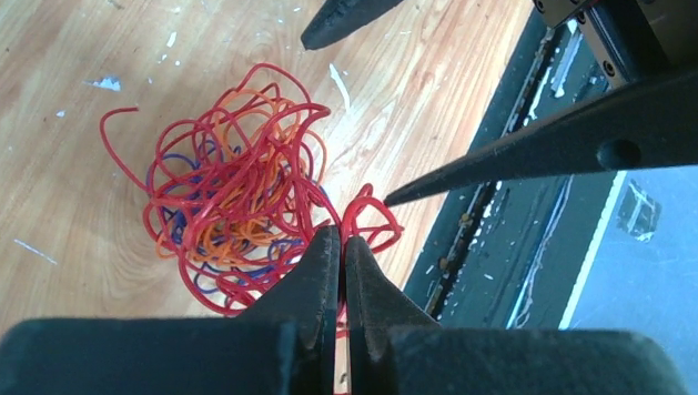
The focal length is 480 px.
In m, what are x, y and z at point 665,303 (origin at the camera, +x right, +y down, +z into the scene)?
(0.311, 0.104, 0.473)

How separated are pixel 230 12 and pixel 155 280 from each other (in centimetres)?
16.0

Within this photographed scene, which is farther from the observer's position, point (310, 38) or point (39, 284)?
point (39, 284)

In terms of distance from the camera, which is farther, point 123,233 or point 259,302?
point 123,233

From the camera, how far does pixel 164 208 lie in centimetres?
26.6

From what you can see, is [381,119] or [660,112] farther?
[381,119]

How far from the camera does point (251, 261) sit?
25.5cm

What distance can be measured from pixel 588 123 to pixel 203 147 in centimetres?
21.0

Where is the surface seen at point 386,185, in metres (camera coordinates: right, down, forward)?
(0.026, -0.008, 0.331)

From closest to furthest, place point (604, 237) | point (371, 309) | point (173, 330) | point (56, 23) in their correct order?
point (173, 330) < point (371, 309) < point (56, 23) < point (604, 237)

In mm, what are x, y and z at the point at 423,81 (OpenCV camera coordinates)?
(53, -83, 340)

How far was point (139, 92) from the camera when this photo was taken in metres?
0.258

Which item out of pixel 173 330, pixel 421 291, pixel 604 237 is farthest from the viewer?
pixel 604 237

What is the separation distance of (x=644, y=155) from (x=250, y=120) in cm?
22.0

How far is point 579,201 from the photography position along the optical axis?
16.24 inches

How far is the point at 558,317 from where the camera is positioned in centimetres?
40.6

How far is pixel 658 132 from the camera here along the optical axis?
0.101 m

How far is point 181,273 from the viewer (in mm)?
251

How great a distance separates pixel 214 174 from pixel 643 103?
20.9 centimetres

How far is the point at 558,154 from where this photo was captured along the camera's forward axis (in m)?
0.120

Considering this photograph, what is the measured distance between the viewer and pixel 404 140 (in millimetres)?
336

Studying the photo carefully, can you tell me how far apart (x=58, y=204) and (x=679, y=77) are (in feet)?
0.866

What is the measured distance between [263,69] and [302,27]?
3.8cm
